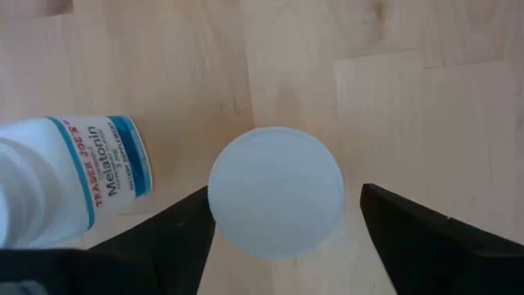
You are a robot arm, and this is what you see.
(1) For someone behind the camera facing the same way, is the white melatonin bottle at (70, 175) on their right-hand side?
[A] yes
[B] no
Solution: B
(2) Suppose the picture is rotated 180 degrees. Which side of the gripper would the white melatonin bottle at (70, 175) then be on, left or right?
[A] right
[B] left
Solution: A
